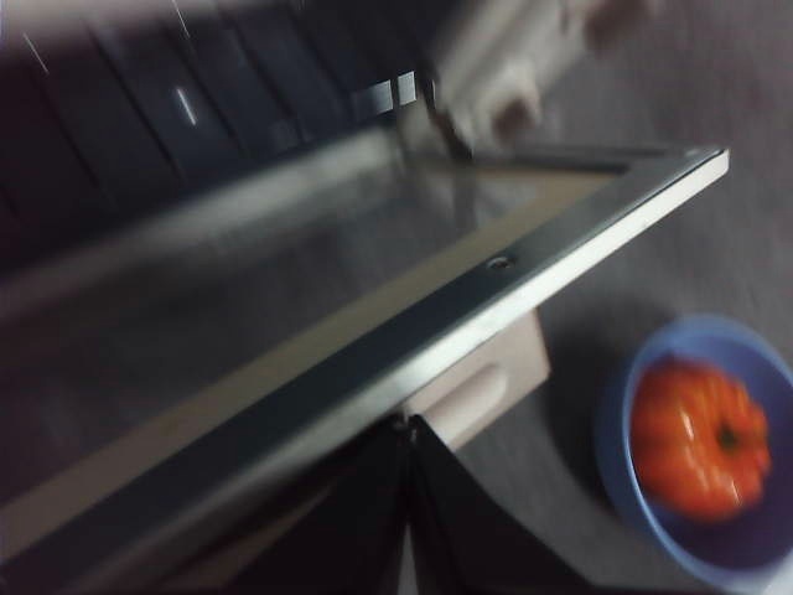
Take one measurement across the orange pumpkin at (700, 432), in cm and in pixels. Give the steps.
True size ≈ 8.2 cm
Endpoints: (700, 362), (700, 520)
Apparent size = 520 − 362 = 158 px
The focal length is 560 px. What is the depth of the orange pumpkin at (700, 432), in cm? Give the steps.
Depth = focal length × true size / apparent size = 560 × 8.2 / 158 = 29.1 cm
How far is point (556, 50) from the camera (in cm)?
23.2
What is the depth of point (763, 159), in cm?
43.6
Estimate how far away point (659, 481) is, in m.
0.290
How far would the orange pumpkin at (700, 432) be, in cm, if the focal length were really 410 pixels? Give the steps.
Depth = focal length × true size / apparent size = 410 × 8.2 / 158 = 21.3 cm
